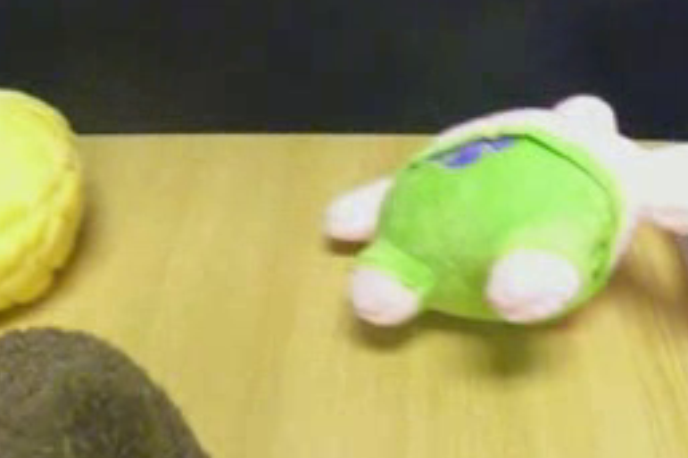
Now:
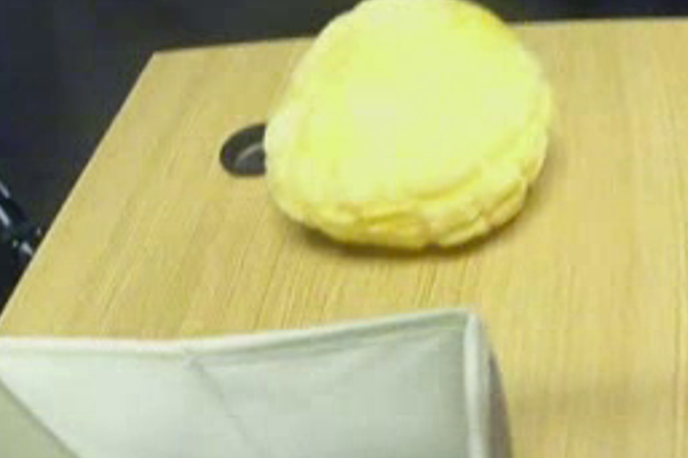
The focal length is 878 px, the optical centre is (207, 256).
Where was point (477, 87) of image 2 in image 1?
[2, 167]
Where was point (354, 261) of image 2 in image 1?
out of view
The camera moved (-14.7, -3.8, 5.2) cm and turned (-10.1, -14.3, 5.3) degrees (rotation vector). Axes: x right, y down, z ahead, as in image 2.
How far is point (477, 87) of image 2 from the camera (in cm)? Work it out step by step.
Match in image 1: (2, 167)
Lens distortion: too large to triangulate
Depth by eye ≈ 42.7 cm
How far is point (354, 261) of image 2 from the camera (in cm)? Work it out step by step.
Match in image 1: out of view, so can't triangulate
Depth by eye ≈ 50.0 cm
